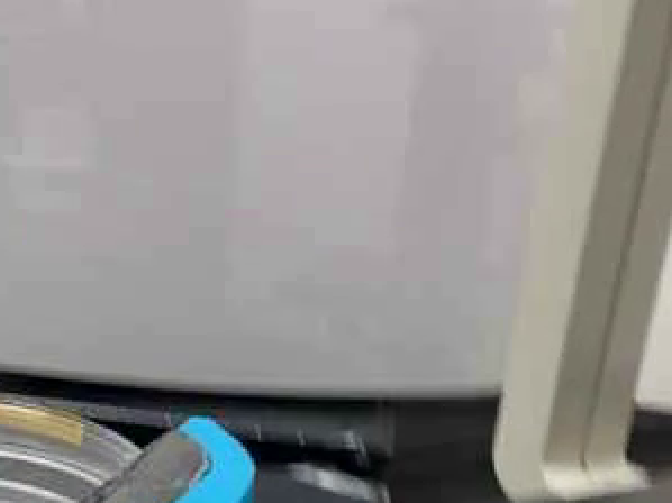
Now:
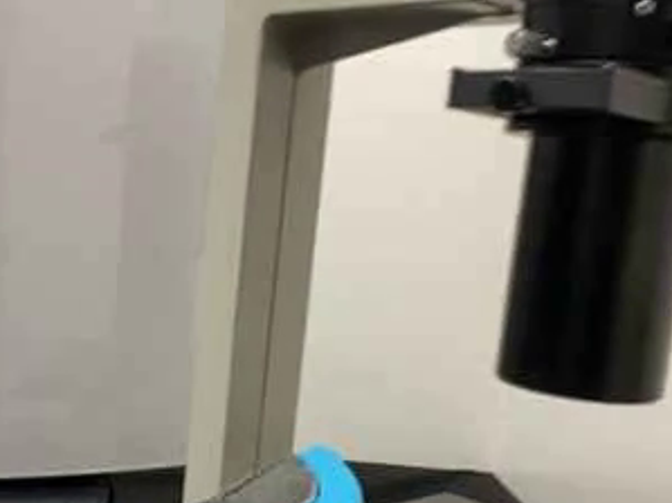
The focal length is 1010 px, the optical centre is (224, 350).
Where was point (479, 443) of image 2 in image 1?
out of view
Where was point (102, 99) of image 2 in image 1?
out of view
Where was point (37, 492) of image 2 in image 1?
[314, 408]
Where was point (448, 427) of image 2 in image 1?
out of view
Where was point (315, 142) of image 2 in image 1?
out of view
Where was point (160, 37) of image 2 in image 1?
out of view
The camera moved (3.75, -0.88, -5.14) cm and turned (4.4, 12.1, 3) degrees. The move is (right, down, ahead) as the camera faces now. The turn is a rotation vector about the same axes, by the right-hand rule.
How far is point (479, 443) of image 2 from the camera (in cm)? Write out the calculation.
In image 1: out of view, so can't triangulate
Depth ≈ 101.4 cm
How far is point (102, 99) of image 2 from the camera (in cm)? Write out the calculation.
In image 1: out of view, so can't triangulate
Depth ≈ 43.7 cm
